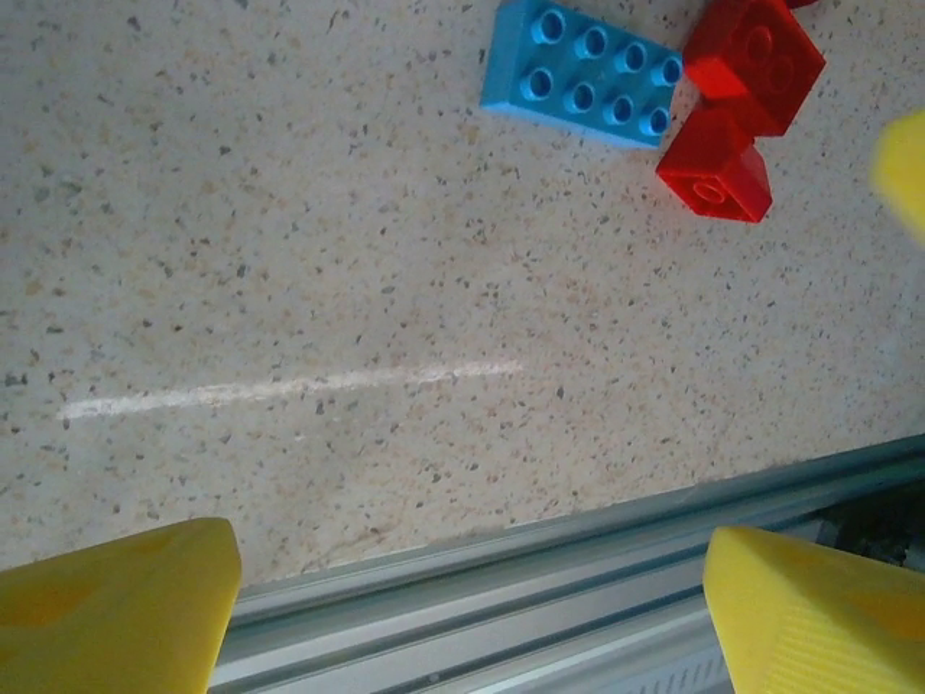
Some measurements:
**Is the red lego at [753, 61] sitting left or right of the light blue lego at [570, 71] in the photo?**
right

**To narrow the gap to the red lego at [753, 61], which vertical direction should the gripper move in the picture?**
up

